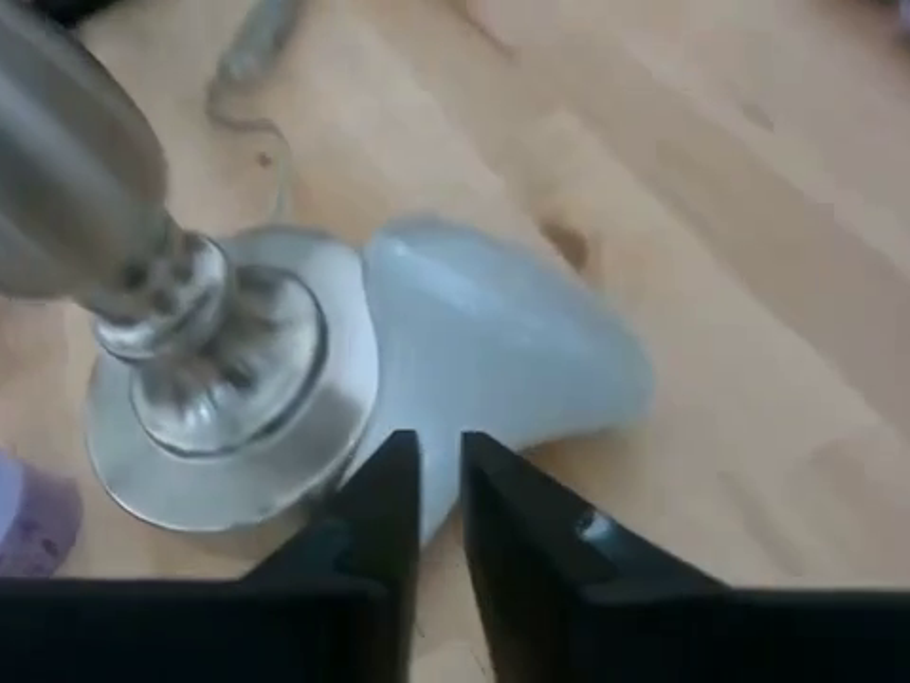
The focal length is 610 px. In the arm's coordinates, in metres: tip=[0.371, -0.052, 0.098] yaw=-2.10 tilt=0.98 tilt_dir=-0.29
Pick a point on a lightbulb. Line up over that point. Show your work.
Lightbulb: pixel (503, 361)
Going straight down, the gripper lands at: (529, 575)
Error right in the picture ~ 0.008 m (measured in the arm's xy plane; from this camera angle, the point appears left of the landing spot)
Error up in the picture ~ 0.043 m
Picture right, in the arm's axes = (cos(yaw), sin(yaw)) = (cos(-2.10), sin(-2.10)) = (-0.505, -0.863)
Picture up, in the arm's axes = (-sin(yaw), cos(yaw)) = (0.863, -0.505)
Move = error right * picture right + error up * picture up = 0.008 * (-0.505, -0.863) + 0.043 * (0.863, -0.505) = (0.033, -0.029) m
Goal = tip + move = (0.371, -0.052) + (0.033, -0.029) = (0.404, -0.081) m
Length of the move = sqrt(0.033**2 + (-0.029)**2) = 0.044 m
Lined up before moving (within 0.02 m)? 0.044 >= 0.02, so no
